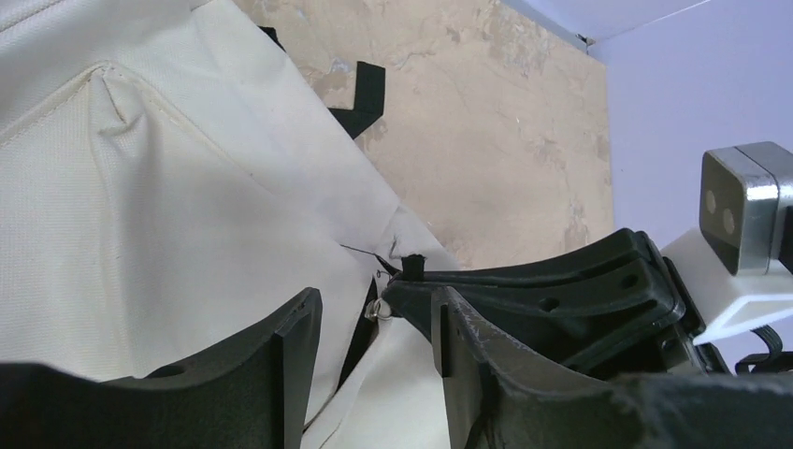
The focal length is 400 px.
Suppose a robot drags the bag at (141, 187) a little to the left. Relative to the image, is that away from the centre or toward the centre? -> Away from the centre.
Would the part of the bag at (141, 187) be in the half of this photo touching the neighbouring image if the neighbour went on the left? -> Yes.
